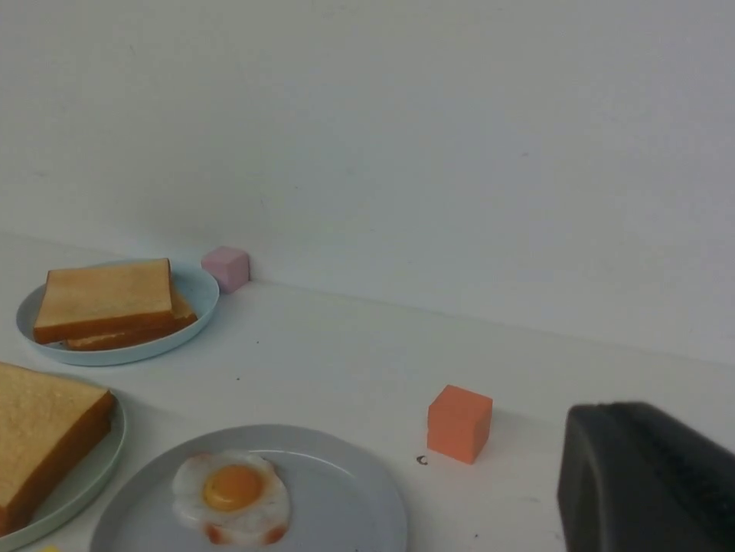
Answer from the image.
Which sits further from the lens, the orange cube at column 458, row 424 or point column 586, row 527? Tell me briefly. -> The orange cube at column 458, row 424 is more distant.
Estimate how far from the lens point column 331, row 37 is. Tell me briefly. -> The camera is 59.7cm from point column 331, row 37.
How far back from the lens is point column 261, row 420? Tell me briefly. -> Somewhere near 53.3cm.
Estimate depth: point column 577, row 274. Tell me briefly. -> Around 61.6cm.
Point column 529, row 105 is less than 100cm from camera, true? (Y/N) -> Y
dist the orange cube at column 458, row 424 to point column 105, row 369? Tell me briefly. -> My estimate is 31.5cm.
How far from the camera would you say point column 105, row 369 is? Tell me briefly. -> It's roughly 59.7cm from the lens.
